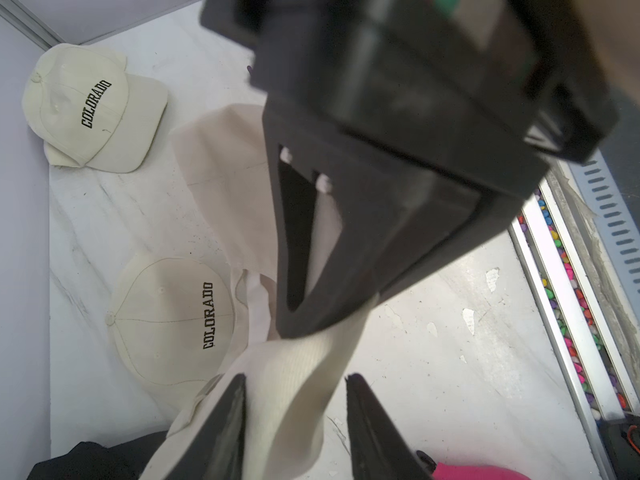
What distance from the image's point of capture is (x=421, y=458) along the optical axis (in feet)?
1.064

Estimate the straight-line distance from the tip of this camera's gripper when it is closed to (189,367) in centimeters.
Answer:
30.0

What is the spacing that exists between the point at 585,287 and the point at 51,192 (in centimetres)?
83.7

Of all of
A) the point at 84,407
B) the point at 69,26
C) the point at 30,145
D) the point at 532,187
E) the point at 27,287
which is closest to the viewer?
the point at 532,187

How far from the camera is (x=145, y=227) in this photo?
42.7 cm

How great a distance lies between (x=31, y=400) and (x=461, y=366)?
63.6 centimetres

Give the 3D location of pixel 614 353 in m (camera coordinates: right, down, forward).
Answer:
(0.337, 0.122, 0.337)

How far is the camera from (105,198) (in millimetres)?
446

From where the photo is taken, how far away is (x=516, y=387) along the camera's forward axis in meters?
0.339

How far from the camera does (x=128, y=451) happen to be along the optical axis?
1.115ft

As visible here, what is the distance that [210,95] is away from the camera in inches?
18.10

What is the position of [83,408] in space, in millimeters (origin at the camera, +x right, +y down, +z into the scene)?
(-361, 240, 385)

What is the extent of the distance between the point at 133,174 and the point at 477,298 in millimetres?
565

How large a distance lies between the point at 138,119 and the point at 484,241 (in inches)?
21.81

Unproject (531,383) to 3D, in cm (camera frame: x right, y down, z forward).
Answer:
(24.7, 15.8, 33.8)

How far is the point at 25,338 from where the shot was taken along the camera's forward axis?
400 mm

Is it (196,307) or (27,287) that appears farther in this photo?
(27,287)

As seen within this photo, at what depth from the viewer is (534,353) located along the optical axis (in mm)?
343

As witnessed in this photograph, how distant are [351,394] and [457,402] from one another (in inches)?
12.87

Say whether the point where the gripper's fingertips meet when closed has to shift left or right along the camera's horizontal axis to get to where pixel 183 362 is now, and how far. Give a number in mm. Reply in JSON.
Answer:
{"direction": "left", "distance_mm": 162}

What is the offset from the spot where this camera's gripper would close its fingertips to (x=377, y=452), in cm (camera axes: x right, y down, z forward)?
(2.0, -0.2, -3.0)

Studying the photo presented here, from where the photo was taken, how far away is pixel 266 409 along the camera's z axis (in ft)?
0.253

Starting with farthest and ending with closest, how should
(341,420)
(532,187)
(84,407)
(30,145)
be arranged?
(30,145) → (84,407) → (341,420) → (532,187)

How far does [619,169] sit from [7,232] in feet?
2.940

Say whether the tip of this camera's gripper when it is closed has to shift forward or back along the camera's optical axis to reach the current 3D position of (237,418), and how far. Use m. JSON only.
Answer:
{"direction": "back", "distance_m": 0.024}

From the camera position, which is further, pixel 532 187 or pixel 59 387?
pixel 59 387

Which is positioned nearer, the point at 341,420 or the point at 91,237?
the point at 341,420
